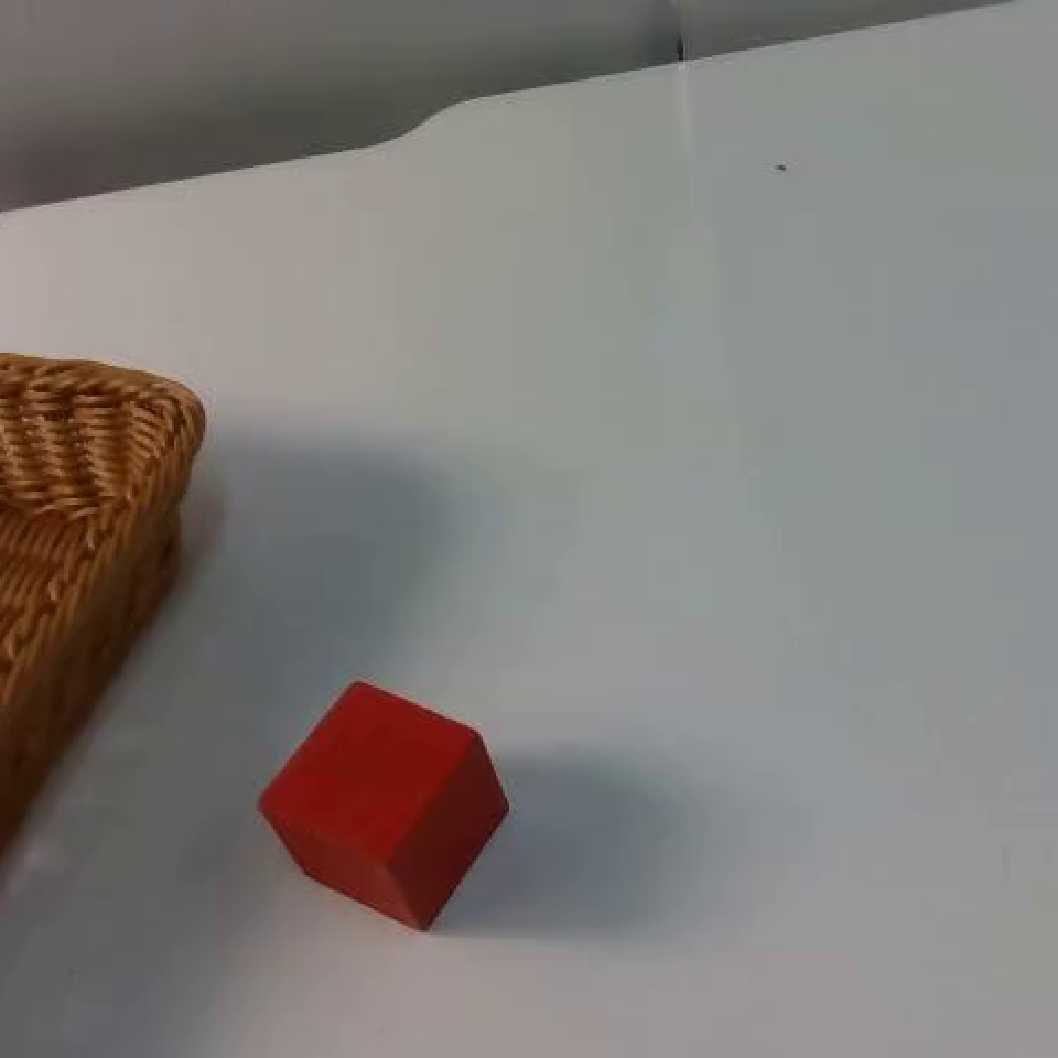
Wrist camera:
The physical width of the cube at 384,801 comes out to 65 millimeters.
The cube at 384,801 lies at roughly 393 millimeters from the camera.
